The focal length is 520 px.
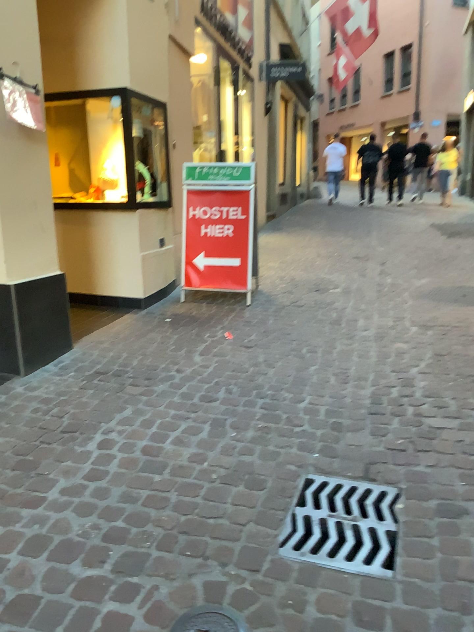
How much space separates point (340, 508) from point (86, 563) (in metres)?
0.87

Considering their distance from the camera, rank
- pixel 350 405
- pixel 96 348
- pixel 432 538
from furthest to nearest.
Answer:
1. pixel 96 348
2. pixel 350 405
3. pixel 432 538

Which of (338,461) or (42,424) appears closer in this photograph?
(338,461)

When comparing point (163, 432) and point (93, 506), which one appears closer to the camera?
point (93, 506)

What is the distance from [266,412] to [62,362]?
4.37ft

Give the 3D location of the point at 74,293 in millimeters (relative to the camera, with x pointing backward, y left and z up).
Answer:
(-4441, 1371, 129)

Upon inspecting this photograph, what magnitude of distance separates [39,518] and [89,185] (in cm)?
325

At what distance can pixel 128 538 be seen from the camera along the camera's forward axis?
5.57 ft

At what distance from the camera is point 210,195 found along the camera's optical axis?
451 cm

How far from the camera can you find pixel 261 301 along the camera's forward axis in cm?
439

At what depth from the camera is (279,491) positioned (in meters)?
1.96

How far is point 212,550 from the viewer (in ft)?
5.39

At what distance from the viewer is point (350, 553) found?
64.2 inches

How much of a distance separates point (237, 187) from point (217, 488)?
302 cm

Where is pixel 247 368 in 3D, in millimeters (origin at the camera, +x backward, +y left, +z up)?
(-3059, -64, -343)

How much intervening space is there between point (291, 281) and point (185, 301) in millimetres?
1105

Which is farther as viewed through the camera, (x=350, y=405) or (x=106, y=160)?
(x=106, y=160)

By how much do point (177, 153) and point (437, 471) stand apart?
355 cm

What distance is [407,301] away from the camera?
4.21 m

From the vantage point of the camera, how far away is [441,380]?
2.80 metres

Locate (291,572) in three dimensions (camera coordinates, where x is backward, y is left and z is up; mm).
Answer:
(-1551, -164, -780)

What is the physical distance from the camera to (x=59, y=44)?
4121 mm

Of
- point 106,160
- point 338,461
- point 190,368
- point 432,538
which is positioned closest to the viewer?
point 432,538
